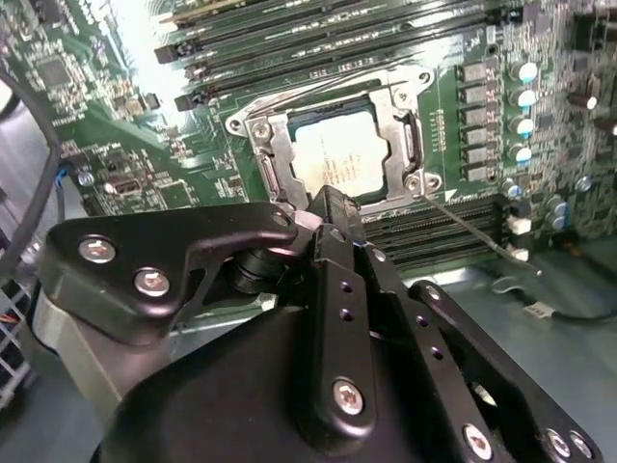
### Please tell me the depth of the cpu at (336, 155) as seen from the camera. Tell me briefly.
7.6 inches.

### Give the depth of the spot at (443, 69) relative to the camera. Tell me briefly.
It's 7.1 inches away.

### Tell me which of the spot at (226, 447) and the spot at (352, 146) sits nearer to the lens. Tell me briefly.
The spot at (226, 447) is nearer the lens.

